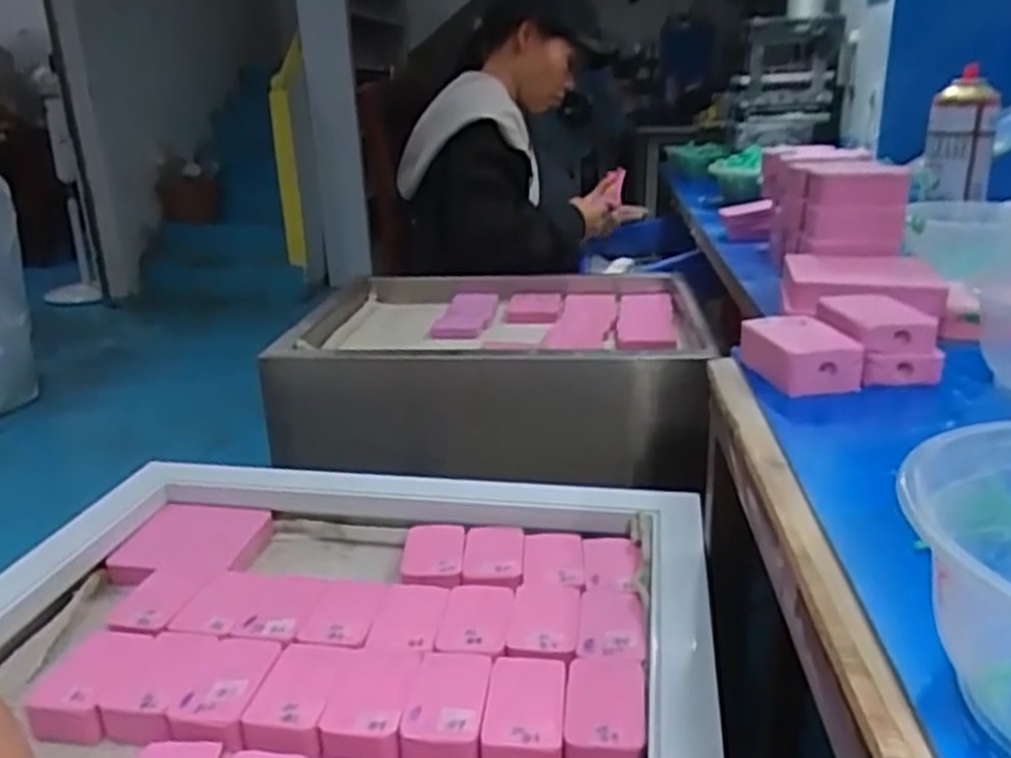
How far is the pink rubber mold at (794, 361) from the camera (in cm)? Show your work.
Edges: (739, 355), (863, 355)
True size ≈ 7.6 cm
Size in pixels = 863 − 739 = 124 px
Focal length ≈ 800 px
Distance = focal length × true size / size in pixels = 800 × 7.6 / 124 = 49.0 cm
